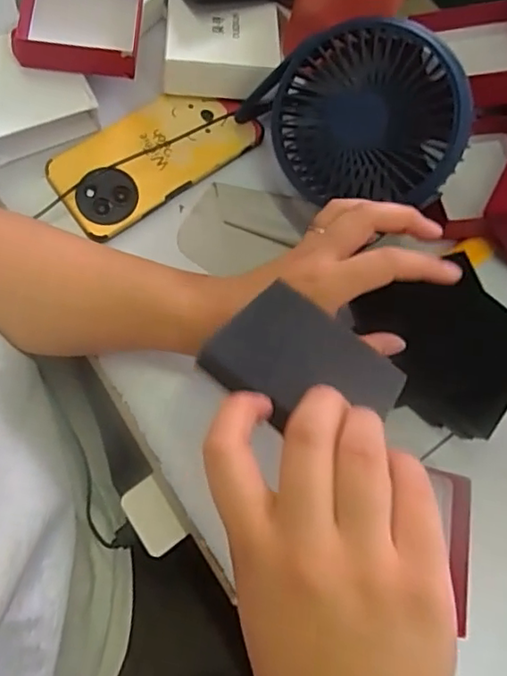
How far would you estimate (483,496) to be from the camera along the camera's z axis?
440 mm

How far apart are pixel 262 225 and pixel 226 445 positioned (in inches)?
9.85

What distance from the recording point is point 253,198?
1.483 feet

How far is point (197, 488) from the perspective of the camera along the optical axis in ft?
1.331

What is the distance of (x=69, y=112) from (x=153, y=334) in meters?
0.185

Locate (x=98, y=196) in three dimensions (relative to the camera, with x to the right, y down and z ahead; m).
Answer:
(-0.118, -0.108, 0.420)

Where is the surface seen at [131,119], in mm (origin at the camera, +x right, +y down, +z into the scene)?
(-98, -177, 436)

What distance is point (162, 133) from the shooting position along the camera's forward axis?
0.437m

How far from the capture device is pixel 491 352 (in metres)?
0.416

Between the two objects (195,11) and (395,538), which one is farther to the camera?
(195,11)

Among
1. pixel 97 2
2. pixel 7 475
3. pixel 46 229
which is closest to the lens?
pixel 7 475

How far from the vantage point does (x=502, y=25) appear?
48.0cm

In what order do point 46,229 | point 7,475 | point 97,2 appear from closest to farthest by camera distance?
point 7,475 → point 46,229 → point 97,2

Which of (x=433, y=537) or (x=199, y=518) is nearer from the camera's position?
(x=433, y=537)

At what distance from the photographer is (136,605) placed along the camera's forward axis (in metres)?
0.496

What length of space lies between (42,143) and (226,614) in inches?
16.25

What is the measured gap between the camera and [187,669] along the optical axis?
0.509m

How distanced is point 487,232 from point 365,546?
306 millimetres

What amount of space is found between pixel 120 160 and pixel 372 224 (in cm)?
20.5

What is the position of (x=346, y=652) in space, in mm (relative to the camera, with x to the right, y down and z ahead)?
(28, 99, 219)

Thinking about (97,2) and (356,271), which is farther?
(97,2)

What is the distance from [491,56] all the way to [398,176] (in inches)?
8.75

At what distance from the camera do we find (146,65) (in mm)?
452
